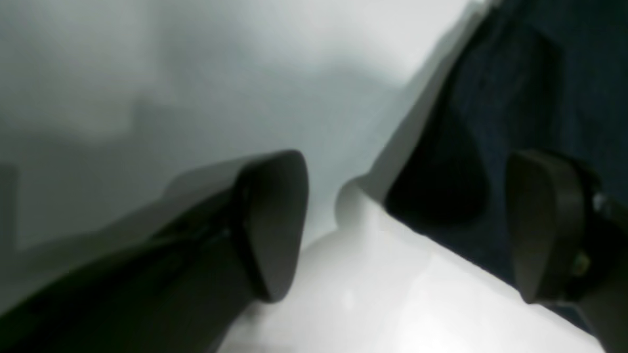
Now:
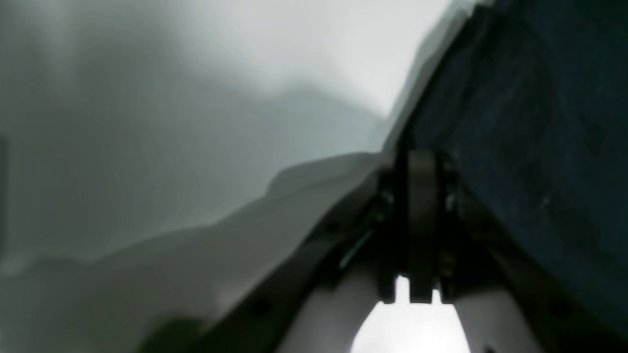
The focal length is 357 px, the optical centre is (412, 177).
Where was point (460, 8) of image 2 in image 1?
[474, 11]
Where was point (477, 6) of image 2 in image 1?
[491, 7]
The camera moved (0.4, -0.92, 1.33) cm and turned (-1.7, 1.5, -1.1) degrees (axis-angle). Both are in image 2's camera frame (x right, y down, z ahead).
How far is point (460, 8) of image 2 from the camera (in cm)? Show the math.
In image 1: (474, 11)
Lens distortion: small
Corrected for the turn = (474, 11) rotated by (1.7, -1.5, 1.1) degrees = (469, 0)
Parallax in x = 469 − 460 = 9 px, too small to triangulate
Estimated depth ≈ 14.4 cm
